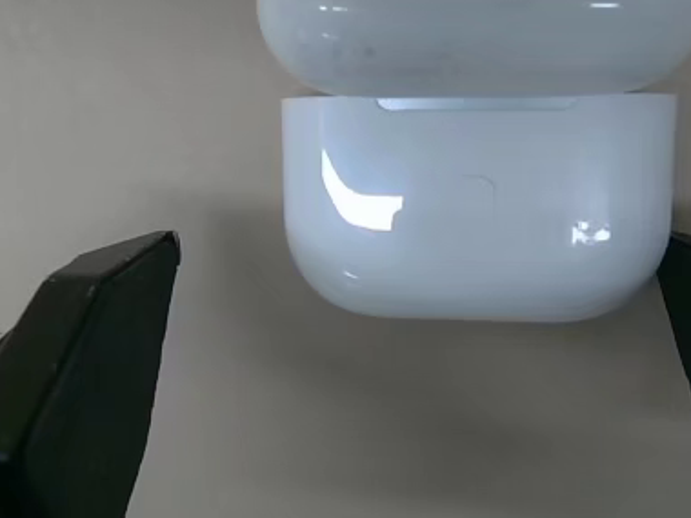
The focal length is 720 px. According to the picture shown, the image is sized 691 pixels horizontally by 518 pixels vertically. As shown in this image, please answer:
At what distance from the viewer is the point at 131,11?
0.337ft

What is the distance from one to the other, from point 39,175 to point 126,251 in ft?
0.096

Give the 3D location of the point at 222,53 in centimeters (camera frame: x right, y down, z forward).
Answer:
(-1.8, -3.0, 10.1)

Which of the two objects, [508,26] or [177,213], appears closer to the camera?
[508,26]

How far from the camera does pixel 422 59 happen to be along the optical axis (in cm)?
7.6

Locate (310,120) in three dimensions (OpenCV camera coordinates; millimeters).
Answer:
(-4, -18, 90)

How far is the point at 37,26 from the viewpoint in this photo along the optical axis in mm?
105

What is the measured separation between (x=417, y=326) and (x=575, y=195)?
3.0cm

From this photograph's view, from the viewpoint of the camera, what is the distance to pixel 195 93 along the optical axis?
10.3 cm

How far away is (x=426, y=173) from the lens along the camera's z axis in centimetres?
8.5

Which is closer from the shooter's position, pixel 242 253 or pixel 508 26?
pixel 508 26

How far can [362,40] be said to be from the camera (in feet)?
0.247

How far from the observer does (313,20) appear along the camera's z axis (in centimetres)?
7.5

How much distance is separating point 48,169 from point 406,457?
0.068m

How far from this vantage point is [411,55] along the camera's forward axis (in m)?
0.076

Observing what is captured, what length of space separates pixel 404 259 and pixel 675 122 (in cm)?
4.0

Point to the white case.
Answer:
[480, 128]
